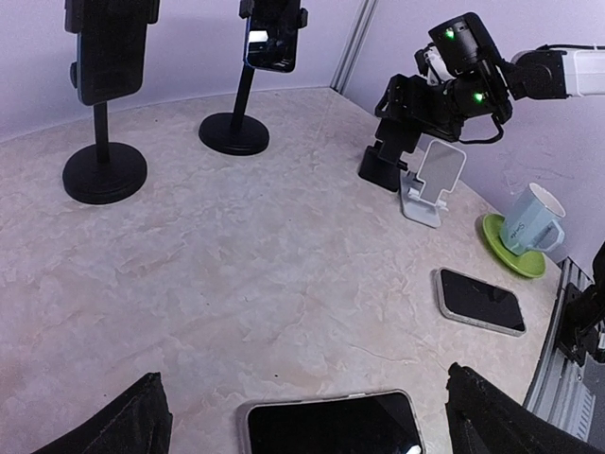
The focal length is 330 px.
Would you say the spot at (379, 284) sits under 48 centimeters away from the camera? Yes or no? Yes
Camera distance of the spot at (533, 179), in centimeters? 59.9 centimeters, roughly.
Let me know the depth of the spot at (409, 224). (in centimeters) The depth is 47.7 centimeters.
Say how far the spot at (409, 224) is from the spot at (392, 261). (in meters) approx 0.095 meters
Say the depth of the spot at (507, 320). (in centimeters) The spot at (507, 320) sits about 37.3 centimeters away.
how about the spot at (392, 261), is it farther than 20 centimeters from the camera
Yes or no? Yes
